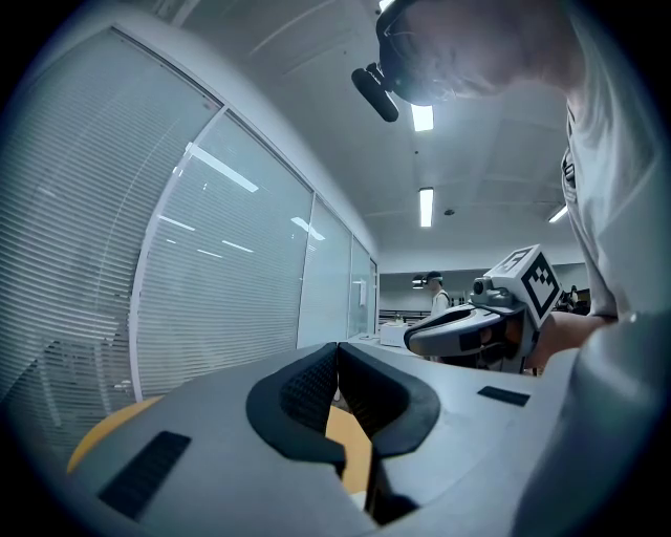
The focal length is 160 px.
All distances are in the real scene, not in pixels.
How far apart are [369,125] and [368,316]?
10.378 feet

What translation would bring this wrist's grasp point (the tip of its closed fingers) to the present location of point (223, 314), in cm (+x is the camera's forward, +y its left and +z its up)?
(64.6, 62.0, -21.0)

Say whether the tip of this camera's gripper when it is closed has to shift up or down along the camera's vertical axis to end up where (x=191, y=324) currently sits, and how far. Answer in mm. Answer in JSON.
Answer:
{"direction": "down", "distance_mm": 232}

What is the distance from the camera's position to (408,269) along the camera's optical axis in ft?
13.118

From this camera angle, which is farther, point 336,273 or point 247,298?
point 336,273

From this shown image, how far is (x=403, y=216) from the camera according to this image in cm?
346.2

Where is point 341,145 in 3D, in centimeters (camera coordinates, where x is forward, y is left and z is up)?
(204.1, -10.3, 183.1)

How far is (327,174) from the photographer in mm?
1893

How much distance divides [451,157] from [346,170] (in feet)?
6.027

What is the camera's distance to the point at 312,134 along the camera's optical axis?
64.08 inches

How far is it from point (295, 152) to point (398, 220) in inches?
118.91

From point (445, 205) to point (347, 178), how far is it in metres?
2.354

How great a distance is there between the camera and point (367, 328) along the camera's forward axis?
112.64 inches

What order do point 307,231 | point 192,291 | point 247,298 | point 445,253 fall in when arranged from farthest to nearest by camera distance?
point 445,253, point 307,231, point 247,298, point 192,291

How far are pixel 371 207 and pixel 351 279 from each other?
1859 mm

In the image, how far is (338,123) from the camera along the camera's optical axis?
171.8cm

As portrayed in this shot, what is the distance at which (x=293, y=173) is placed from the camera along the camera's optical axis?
51.34 inches

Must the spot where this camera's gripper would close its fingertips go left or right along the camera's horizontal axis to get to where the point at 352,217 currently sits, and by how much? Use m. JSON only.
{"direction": "right", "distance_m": 0.294}

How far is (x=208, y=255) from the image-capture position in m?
0.708

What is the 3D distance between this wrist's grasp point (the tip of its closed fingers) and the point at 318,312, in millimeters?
1482

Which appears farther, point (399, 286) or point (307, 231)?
point (399, 286)

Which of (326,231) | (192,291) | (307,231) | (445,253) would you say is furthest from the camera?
(445,253)

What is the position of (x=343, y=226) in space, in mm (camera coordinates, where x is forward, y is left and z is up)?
(2177, -125, 573)

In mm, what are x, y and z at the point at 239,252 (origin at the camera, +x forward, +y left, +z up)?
(874, 573, 88)

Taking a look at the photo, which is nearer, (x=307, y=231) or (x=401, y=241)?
(x=307, y=231)

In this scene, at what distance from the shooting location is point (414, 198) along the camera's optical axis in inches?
115.30

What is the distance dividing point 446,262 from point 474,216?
1.423 m
